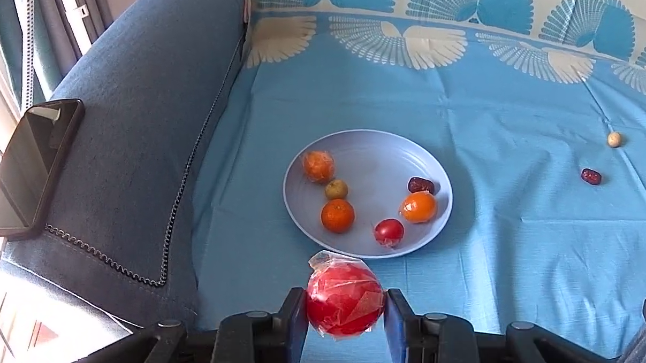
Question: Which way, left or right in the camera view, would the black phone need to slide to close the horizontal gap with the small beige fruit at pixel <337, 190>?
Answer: right

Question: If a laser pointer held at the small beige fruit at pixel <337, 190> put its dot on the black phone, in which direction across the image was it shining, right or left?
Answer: left

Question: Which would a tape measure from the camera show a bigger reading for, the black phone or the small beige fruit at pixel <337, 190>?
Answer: the small beige fruit

